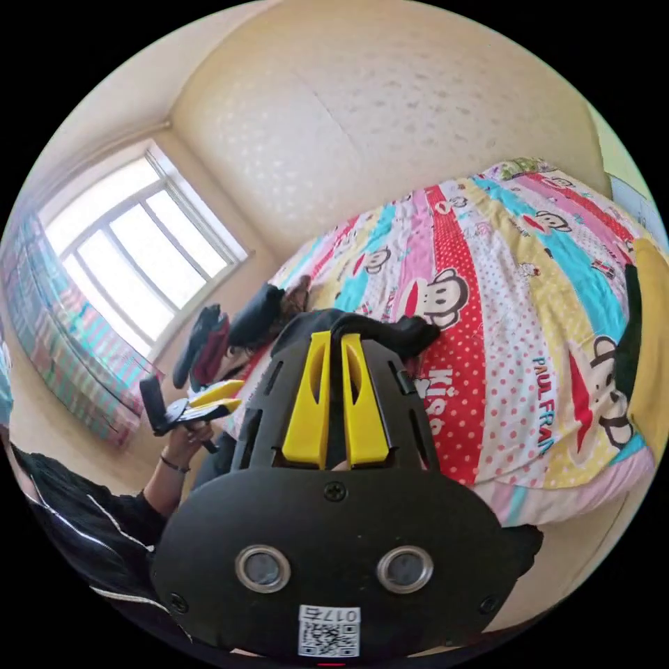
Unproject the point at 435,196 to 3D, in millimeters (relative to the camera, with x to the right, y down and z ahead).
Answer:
(676, -963, 1004)

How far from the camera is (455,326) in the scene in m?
0.379

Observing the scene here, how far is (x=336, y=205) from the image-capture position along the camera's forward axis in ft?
5.257

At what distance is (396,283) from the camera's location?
2.043 feet

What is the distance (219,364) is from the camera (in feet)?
2.647

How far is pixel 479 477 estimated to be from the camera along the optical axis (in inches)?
7.07

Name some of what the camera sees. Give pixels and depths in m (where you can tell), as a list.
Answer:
- bed (502, 279): 0.363 m
- window (132, 272)

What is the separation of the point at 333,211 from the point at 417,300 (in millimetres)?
1628

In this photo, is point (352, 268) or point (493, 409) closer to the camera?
point (493, 409)

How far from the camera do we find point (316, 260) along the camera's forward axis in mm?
1347

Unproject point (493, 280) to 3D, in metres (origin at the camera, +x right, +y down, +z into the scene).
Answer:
(0.396, -0.149, 0.381)

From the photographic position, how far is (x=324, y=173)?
1.373 meters

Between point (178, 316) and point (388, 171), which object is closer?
point (388, 171)

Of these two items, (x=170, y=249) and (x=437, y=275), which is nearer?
(x=437, y=275)

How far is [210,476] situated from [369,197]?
2.105 meters

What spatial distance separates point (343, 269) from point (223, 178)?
212.9 cm

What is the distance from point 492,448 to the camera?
194mm

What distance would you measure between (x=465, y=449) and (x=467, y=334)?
229 mm
